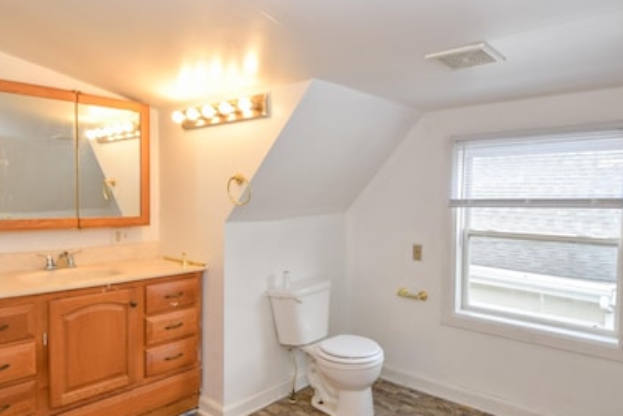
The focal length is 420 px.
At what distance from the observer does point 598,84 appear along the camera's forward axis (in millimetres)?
2195

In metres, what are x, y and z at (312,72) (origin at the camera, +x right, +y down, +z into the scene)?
(0.01, -0.67, 2.11)

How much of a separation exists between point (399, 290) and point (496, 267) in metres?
0.71

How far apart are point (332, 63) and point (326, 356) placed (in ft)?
5.55

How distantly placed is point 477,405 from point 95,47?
306 cm

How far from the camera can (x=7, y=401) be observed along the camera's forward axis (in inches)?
79.2

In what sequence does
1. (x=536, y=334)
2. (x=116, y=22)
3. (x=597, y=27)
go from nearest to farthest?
(x=597, y=27) → (x=116, y=22) → (x=536, y=334)

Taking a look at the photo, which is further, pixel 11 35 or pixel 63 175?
pixel 63 175

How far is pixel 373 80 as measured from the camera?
2211 millimetres

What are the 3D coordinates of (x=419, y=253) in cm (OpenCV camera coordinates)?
(78, 33, 301)

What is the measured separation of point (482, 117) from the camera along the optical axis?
2.69 m

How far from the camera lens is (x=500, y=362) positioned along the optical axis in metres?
2.65

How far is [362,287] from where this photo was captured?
3.35 metres

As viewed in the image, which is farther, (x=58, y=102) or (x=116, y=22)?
(x=58, y=102)

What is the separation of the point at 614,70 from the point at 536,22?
2.53 feet

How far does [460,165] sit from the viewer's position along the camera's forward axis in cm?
282

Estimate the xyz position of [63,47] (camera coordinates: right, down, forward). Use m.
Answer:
(-1.27, -0.82, 2.23)

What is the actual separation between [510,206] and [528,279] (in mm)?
475

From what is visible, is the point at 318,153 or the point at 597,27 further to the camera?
the point at 318,153

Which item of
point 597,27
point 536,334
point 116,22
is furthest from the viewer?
point 536,334

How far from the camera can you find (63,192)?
8.65ft

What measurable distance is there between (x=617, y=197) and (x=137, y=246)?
298cm

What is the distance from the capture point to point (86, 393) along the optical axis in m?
2.25
